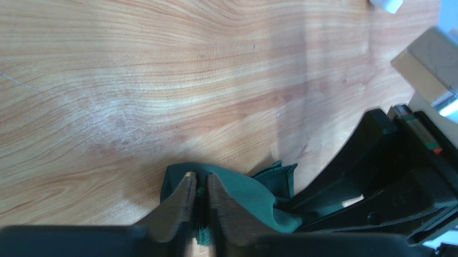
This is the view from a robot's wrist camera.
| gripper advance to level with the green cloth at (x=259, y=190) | 1.9 cm |
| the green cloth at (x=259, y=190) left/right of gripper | right |
